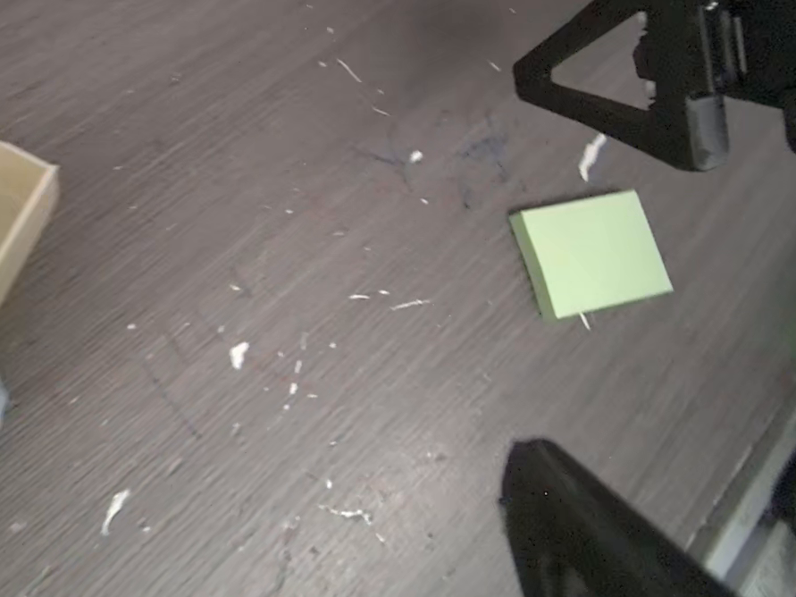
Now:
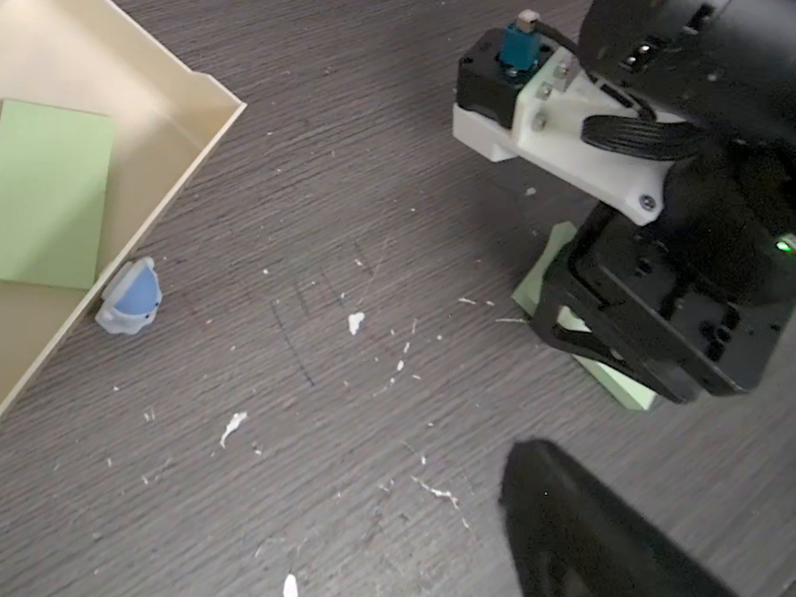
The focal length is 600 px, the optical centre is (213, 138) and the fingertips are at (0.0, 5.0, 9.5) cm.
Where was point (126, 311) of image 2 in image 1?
out of view
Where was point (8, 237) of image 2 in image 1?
out of view
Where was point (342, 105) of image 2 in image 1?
[197, 113]
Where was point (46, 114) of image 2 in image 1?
out of view
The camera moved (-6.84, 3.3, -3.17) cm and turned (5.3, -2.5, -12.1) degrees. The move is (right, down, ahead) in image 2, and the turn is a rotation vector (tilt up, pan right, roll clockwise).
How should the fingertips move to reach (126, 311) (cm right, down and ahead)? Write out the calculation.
Match in image 1: out of view, so can't triangulate
Estimated depth ≈ 23.6 cm
Right of the camera ≈ -3.4 cm
Down from the camera ≈ 6.4 cm
Offset = (right, down, depth) − fingertips = (-3.4, 6.4, 23.6) − (0.0, 5.0, 9.5) = (-3.4, 1.4, 14.1) cm
Is that point where the fingertips would close? no
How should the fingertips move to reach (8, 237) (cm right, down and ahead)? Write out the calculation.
Match in image 1: out of view, so can't triangulate
Estimated depth ≈ 26.0 cm
Right of the camera ≈ -8.9 cm
Down from the camera ≈ 4.0 cm
Offset = (right, down, depth) − fingertips = (-8.9, 4.0, 26.0) − (0.0, 5.0, 9.5) = (-8.9, -1.0, 16.5) cm
Is that point where the fingertips would close? no
